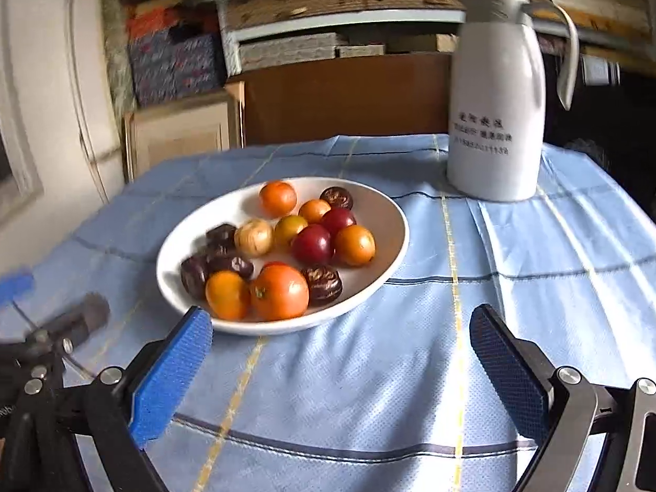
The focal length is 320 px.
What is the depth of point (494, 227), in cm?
34.6
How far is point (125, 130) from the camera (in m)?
1.28
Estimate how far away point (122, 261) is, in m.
0.35
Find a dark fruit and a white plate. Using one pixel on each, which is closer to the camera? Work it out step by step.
Dark fruit: at (312, 244), depth ≈ 28.6 cm
White plate: at (375, 211), depth ≈ 35.8 cm
Compare the depths: 28.6 < 35.8
Closer: dark fruit
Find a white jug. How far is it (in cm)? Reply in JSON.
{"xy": [497, 84], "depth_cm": 33.1}
